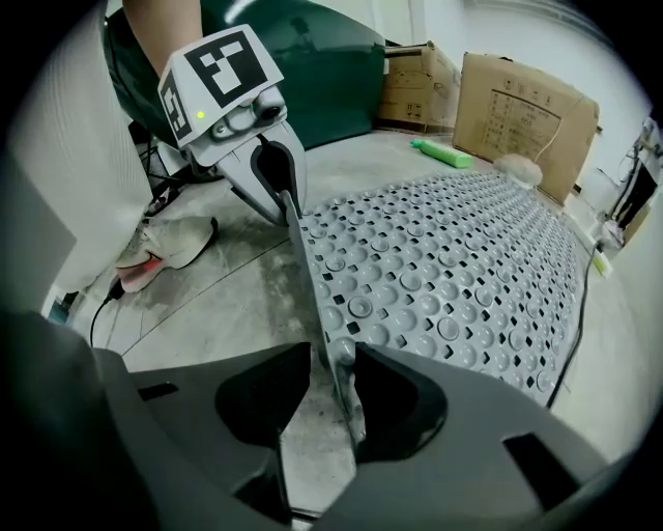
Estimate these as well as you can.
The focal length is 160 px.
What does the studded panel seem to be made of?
Metal or grey plastic
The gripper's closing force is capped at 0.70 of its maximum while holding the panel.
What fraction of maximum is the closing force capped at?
0.70 of maximum
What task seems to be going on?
Two grippers are holding a large grey studded panel by its edge, apparently to lift or move it.
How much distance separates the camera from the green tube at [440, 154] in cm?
35.5
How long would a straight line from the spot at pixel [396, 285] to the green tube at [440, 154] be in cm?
49.2
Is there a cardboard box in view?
Yes, there are cardboard boxes in the background.
